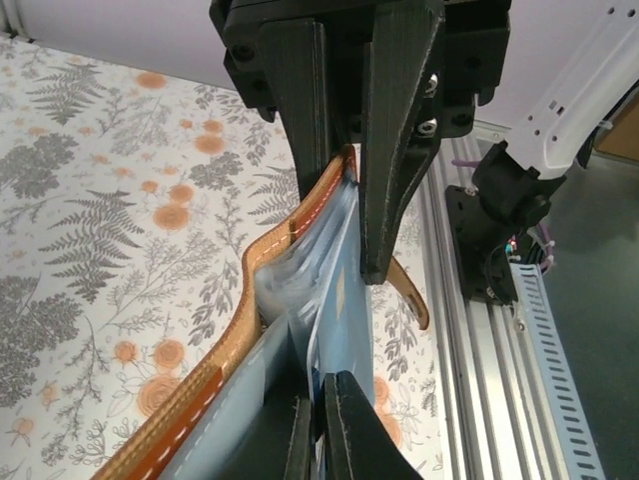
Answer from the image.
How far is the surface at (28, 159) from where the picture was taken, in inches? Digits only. 20.4
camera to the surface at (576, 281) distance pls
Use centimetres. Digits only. 58.7
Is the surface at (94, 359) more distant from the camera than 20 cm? Yep
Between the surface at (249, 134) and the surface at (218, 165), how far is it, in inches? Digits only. 3.4
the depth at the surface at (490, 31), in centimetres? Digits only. 14.8
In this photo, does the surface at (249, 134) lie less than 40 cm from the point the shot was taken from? Nope
